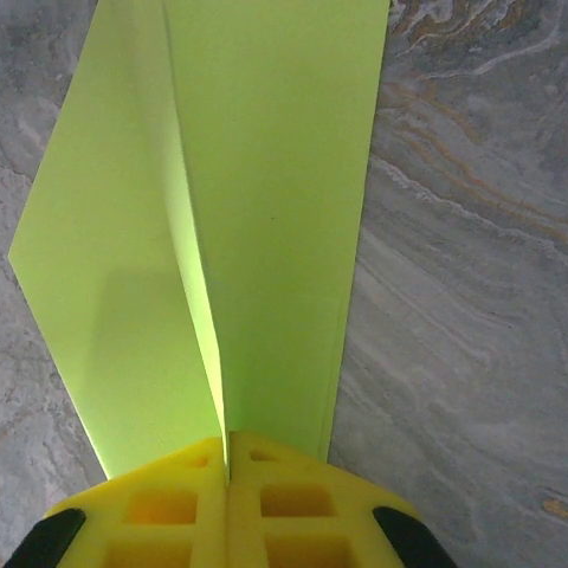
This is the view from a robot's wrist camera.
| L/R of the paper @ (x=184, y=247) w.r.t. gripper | Left |
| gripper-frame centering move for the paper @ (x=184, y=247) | 0.011 m to the left, then 0.032 m up |
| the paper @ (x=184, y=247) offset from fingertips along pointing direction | 0.037 m |
